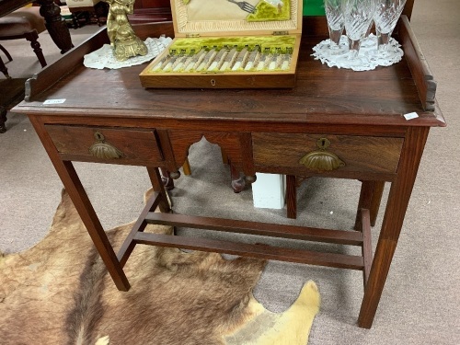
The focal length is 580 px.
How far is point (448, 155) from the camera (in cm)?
229.7
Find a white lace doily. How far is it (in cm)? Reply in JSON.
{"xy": [114, 63], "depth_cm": 155.0}
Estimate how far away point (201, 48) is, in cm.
150.8
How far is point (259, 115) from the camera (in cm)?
126.8
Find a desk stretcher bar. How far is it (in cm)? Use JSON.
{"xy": [251, 230], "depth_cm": 187.3}
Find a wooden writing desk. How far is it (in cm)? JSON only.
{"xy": [245, 142], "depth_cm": 133.0}
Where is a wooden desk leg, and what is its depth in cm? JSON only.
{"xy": [393, 223], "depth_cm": 136.6}
